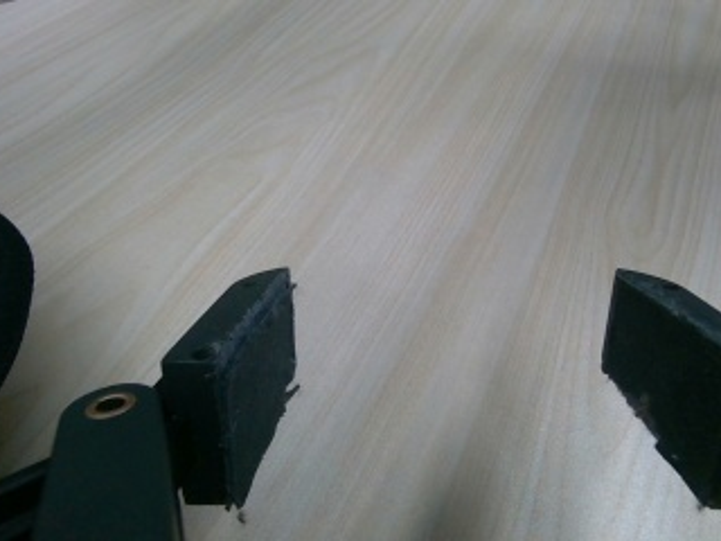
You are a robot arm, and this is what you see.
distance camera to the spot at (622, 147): 22 centimetres
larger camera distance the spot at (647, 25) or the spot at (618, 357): The spot at (647, 25)
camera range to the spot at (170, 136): 24 centimetres
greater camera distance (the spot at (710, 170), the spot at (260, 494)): The spot at (710, 170)
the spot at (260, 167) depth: 23 centimetres
